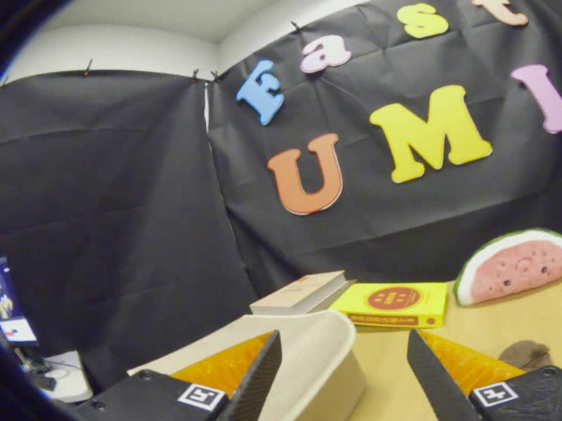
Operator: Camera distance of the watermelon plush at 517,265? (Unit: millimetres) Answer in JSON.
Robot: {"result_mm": 347}
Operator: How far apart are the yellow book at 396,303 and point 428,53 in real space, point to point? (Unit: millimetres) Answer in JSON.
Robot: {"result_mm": 977}
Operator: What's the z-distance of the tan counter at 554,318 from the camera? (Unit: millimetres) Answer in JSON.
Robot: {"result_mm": 209}
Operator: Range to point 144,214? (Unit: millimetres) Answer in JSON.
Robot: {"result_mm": 1012}
